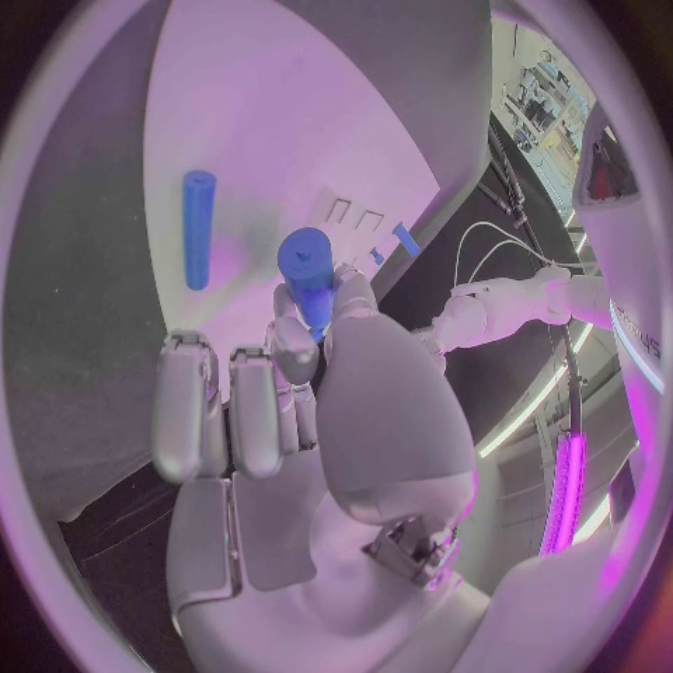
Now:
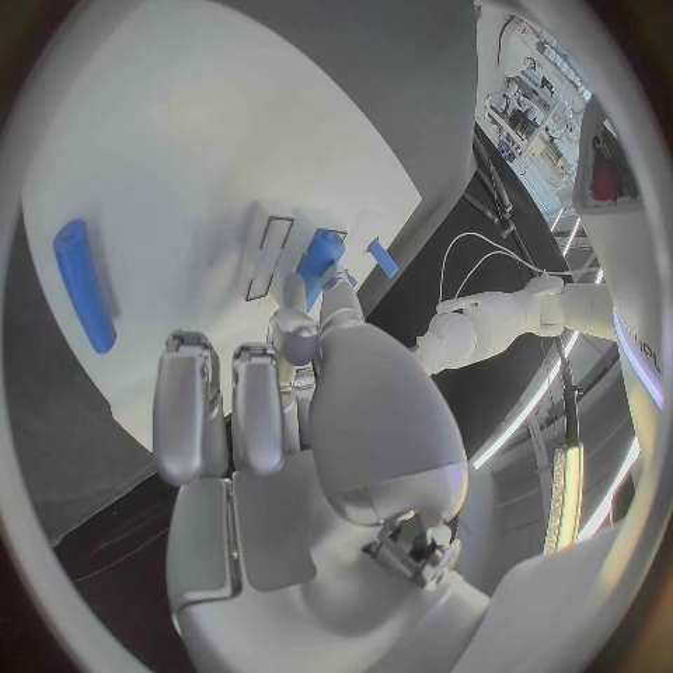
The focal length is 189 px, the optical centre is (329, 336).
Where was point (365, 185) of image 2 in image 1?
[397, 178]
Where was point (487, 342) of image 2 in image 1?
[496, 325]
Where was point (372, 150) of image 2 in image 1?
[405, 151]
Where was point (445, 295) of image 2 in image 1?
[459, 278]
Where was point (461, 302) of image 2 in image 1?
[474, 286]
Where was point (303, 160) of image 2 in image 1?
[359, 159]
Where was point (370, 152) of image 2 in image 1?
[404, 152]
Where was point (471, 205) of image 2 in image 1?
[485, 195]
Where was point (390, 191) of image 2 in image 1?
[415, 182]
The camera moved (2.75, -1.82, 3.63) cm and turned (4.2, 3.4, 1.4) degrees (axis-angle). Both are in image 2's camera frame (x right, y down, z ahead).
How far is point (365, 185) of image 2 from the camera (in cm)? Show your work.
In image 1: (397, 178)
Lens distortion: too large to triangulate
Depth ≈ 14.2 cm
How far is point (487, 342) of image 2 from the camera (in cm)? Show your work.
In image 1: (496, 325)
Lens distortion: too large to triangulate
Depth ≈ 30.5 cm
